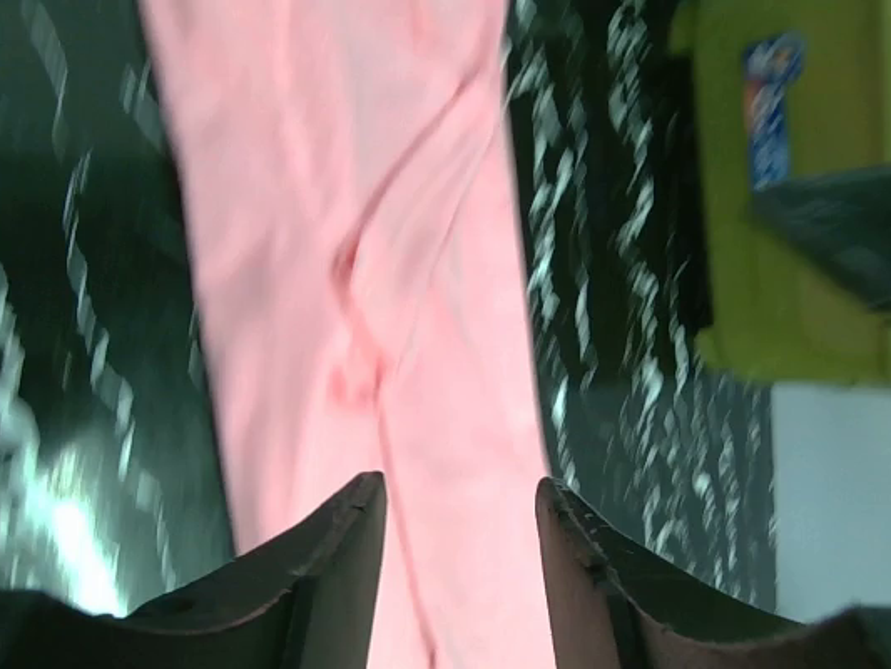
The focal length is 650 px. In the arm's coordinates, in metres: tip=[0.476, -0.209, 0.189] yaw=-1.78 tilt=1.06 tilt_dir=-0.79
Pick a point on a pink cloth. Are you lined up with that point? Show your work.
Pink cloth: pixel (338, 132)
Where the gripper would land if it went straight down: (168, 435)
Error right in the picture ≈ 0.078 m
Error up in the picture ≈ 0.145 m
Picture right, in the arm's axes = (cos(yaw), sin(yaw)) = (cos(-1.78), sin(-1.78)) = (-0.208, -0.978)
Picture up, in the arm's axes = (-sin(yaw), cos(yaw)) = (0.978, -0.208)
Move = error right × picture right + error up × picture up = 0.078 × (-0.208, -0.978) + 0.145 × (0.978, -0.208) = (0.126, -0.106) m
New position = tip + move = (0.476, -0.209) + (0.126, -0.106) = (0.602, -0.315) m
Length of the move = √(0.126² + (-0.106)²) = 0.165 m
Lined up (within 0.02 m)? 0.165 ≥ 0.02, so no
